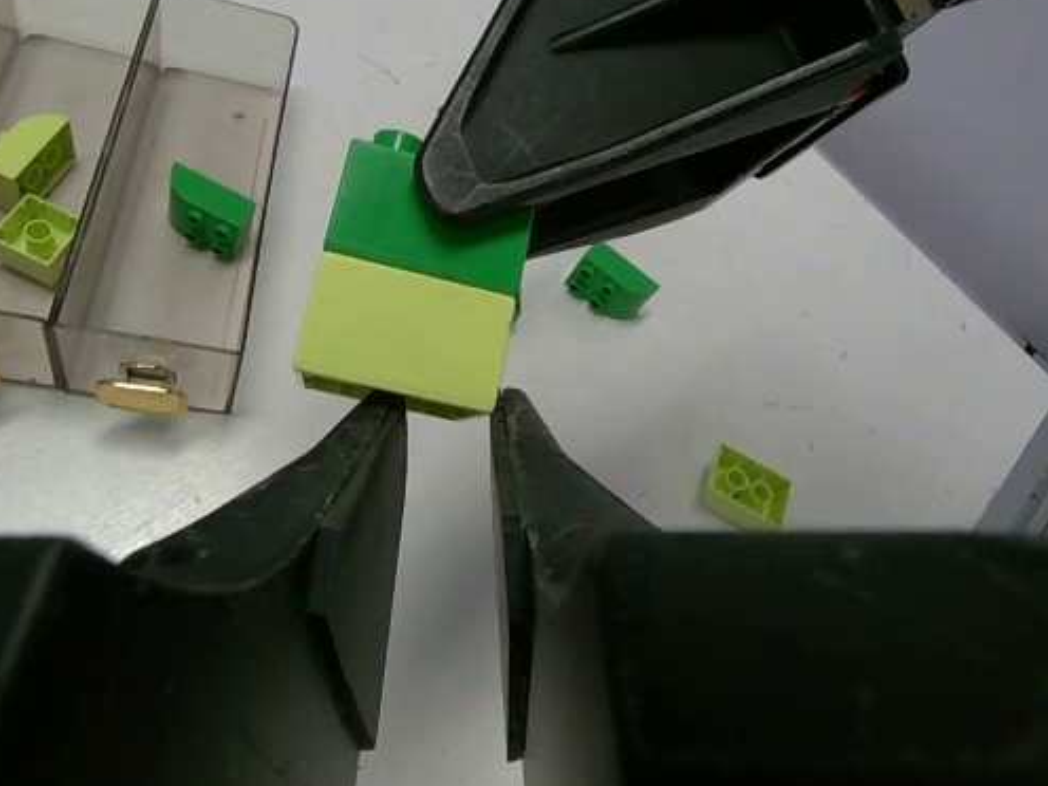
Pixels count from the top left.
### I need the width of the pale yellow-green lego located at [419, 337]. Answer in a sentence.
I'd say 1.8 centimetres.

### Give the depth of the small green brick located at [30, 241] relative to the camera. Tell me briefly.
39.7 centimetres.

### Guess the length of the pale yellow-green lego located at [419, 337]. Tell me briefly.
About 3.1 centimetres.

